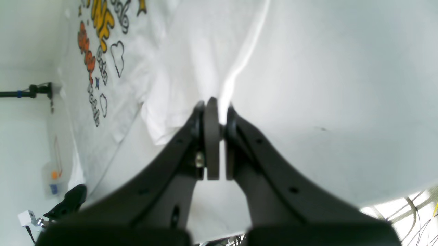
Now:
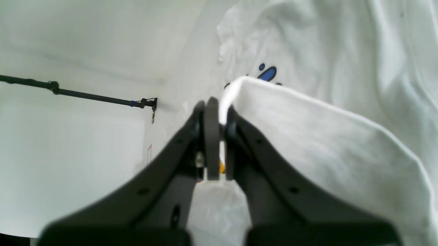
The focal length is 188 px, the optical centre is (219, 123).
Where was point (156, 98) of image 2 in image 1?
[49, 83]
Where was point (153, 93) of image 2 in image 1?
[44, 79]
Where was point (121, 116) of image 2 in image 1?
[8, 115]
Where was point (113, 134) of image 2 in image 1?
[2, 139]
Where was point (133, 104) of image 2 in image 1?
[21, 95]
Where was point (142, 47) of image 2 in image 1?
[9, 21]
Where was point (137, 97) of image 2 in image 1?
[24, 86]
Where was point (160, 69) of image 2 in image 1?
[45, 48]
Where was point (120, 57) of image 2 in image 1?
out of view
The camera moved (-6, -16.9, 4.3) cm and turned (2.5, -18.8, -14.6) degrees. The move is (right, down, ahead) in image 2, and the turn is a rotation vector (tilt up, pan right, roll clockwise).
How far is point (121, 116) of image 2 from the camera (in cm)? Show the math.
Same point in image 1: (8, 115)
Lens distortion: too large to triangulate
Estimated depth ≈ 116.2 cm
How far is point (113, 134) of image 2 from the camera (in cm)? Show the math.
Same point in image 1: (2, 139)
Lens distortion: too large to triangulate
Estimated depth ≈ 113.2 cm
